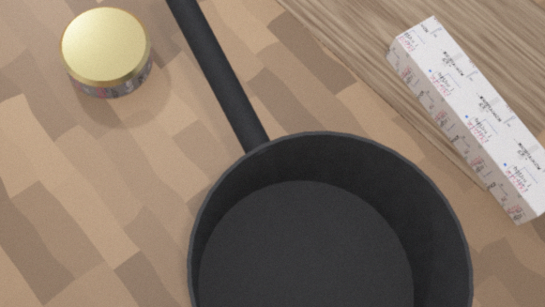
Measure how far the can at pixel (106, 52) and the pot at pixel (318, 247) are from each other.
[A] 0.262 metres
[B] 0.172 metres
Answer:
[A]
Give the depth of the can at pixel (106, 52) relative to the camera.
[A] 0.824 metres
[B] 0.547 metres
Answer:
[B]
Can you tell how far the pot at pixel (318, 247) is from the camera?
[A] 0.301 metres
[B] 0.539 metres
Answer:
[B]
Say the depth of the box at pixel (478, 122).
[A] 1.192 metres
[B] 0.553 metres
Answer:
[B]
